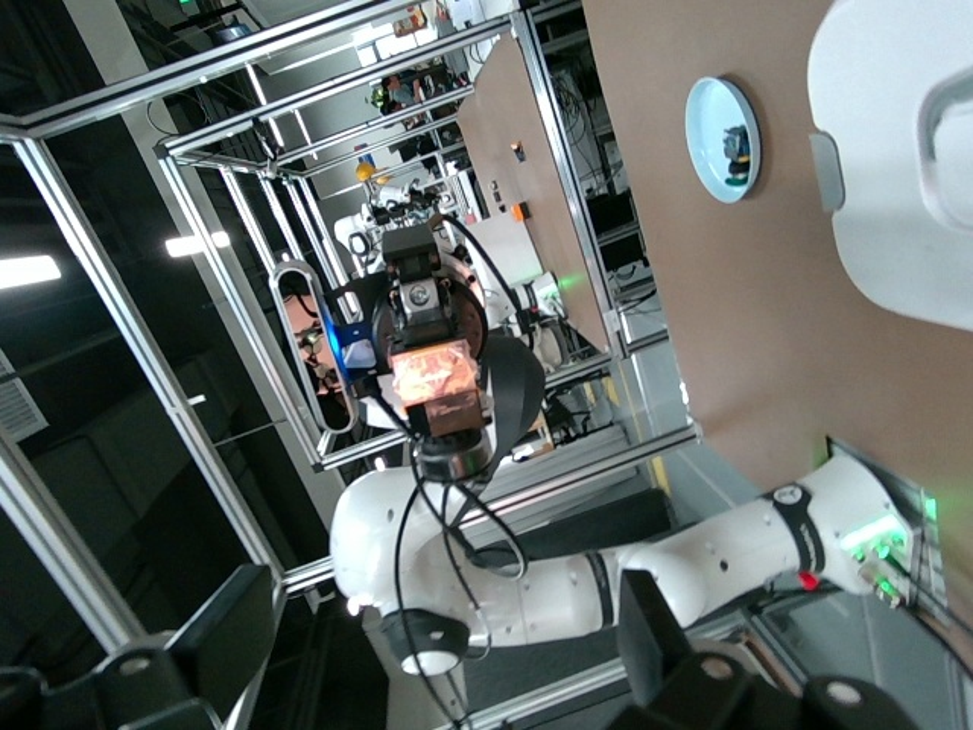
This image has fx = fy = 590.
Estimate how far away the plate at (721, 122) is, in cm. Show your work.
Actual size ≈ 17.8 cm
Edge pixels: (722, 79), (722, 201)
Size in pixels = 201 - 79 = 122 px
Distance = focal length · actual size / size in pixels = 590 · 17.8 / 122 = 86.1 cm
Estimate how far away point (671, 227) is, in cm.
121.2
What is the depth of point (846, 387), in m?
0.816
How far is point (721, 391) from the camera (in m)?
1.258
